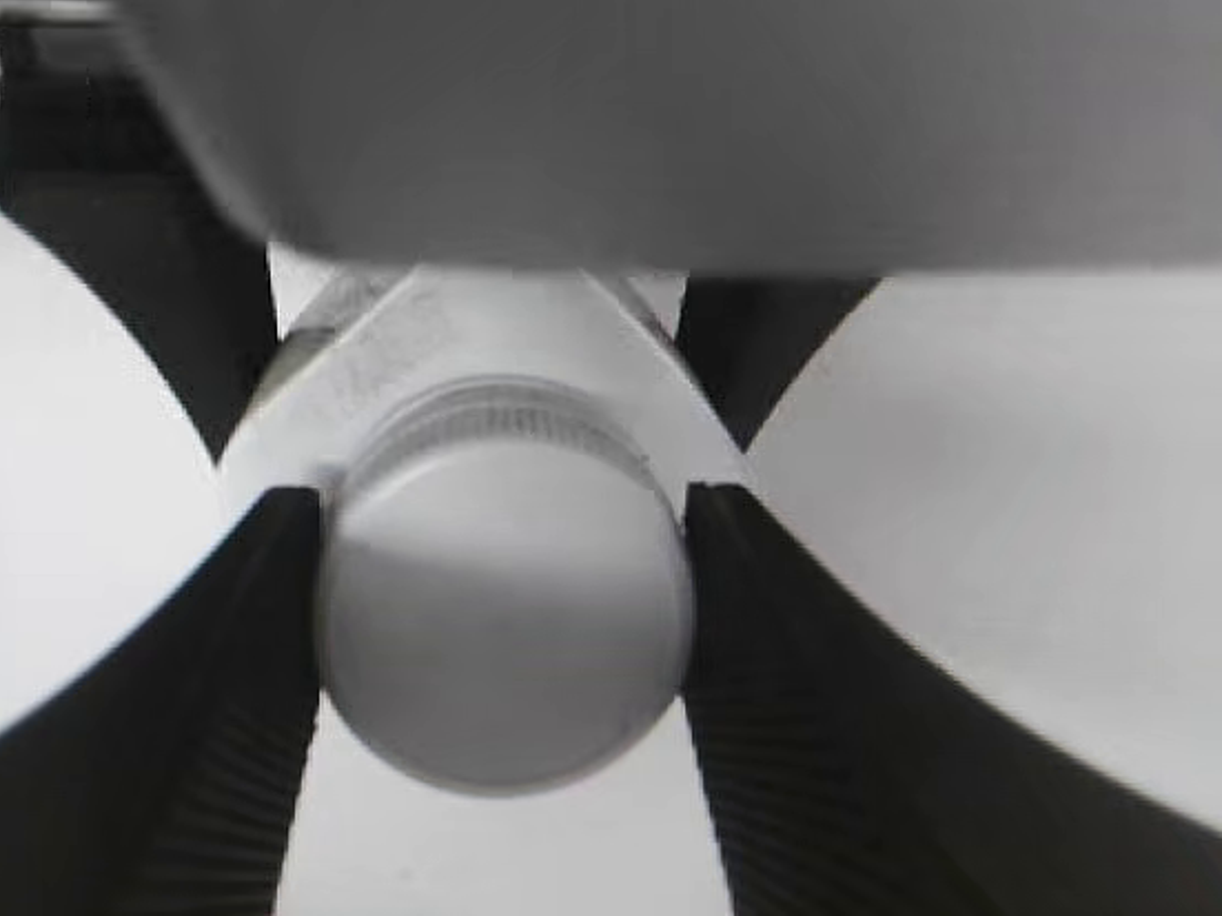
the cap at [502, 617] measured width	36 millimetres
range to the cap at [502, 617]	107 millimetres
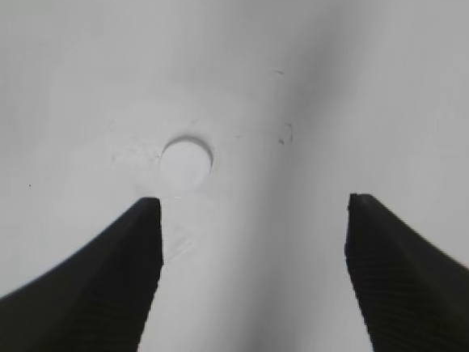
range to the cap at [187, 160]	307 millimetres
